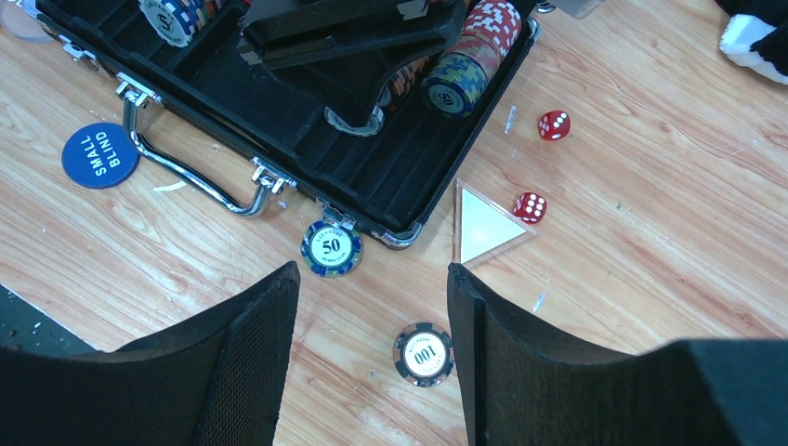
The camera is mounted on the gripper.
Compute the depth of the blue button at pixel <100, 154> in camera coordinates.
roughly 26.7 cm
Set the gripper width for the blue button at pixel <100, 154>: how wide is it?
roughly 4.4 cm
